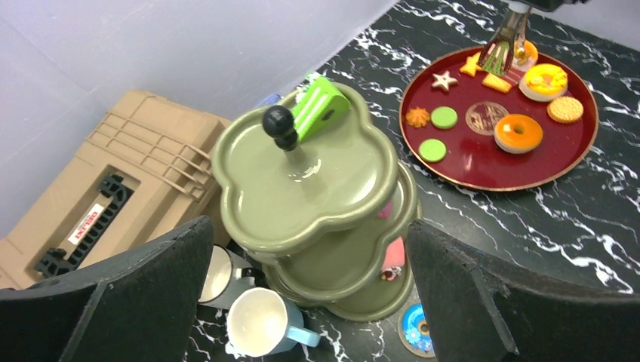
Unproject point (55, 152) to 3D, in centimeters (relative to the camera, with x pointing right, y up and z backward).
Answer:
(-43.2, 5.3, -53.8)

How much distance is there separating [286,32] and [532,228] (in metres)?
0.566

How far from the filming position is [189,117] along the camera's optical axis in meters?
0.461

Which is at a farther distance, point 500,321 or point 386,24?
point 386,24

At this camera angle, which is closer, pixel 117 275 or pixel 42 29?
pixel 117 275

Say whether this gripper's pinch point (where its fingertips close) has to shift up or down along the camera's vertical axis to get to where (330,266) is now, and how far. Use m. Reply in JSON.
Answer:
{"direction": "down", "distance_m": 0.082}

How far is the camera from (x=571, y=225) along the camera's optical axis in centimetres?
46.7

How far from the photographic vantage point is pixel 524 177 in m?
0.510

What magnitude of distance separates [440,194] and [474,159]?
0.276ft

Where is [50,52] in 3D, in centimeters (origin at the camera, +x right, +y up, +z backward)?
(-37.9, 19.0, -46.3)

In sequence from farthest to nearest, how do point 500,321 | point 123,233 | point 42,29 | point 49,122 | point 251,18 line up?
point 251,18, point 49,122, point 42,29, point 123,233, point 500,321

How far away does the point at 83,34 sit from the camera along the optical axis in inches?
18.68

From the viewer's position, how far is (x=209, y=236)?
0.145 metres

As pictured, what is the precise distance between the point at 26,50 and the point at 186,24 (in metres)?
0.225

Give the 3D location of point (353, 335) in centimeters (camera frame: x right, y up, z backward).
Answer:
(5.8, -22.3, -48.0)

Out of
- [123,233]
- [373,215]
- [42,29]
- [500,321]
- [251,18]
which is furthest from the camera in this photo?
[251,18]

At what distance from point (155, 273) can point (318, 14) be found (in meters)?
0.702

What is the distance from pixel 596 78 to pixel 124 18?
2.567 feet

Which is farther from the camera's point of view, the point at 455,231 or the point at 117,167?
the point at 455,231

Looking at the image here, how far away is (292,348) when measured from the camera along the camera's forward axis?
0.465 meters

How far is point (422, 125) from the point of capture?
23.54 inches

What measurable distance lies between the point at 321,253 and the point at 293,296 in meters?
0.141

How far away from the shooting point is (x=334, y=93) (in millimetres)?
320

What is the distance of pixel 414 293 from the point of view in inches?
19.00

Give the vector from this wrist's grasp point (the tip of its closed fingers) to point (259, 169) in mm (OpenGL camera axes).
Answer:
(-56, 34, -201)

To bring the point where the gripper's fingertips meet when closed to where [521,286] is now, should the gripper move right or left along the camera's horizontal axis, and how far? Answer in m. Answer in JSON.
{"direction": "right", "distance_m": 0.048}

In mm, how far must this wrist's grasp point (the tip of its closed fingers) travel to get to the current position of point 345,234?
264
